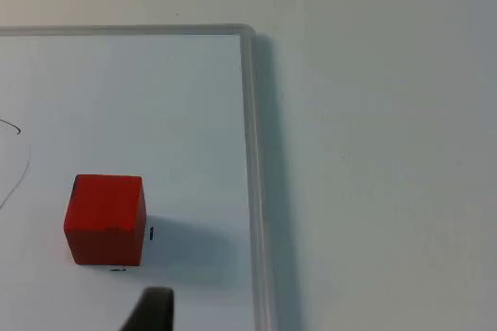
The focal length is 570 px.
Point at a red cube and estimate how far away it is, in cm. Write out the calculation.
Pixel: (106, 216)
Opposite edges: (103, 264), (106, 176)
Size in pixels = √((106 − 103)² + (264 − 176)²) = 88 px
Actual size ≈ 6.5 cm
Depth = focal length × actual size / size in pixels = 570 × 6.5 / 88 = 42.1 cm
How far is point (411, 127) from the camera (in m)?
0.53
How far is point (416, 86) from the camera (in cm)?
56.1
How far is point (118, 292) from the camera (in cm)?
41.4
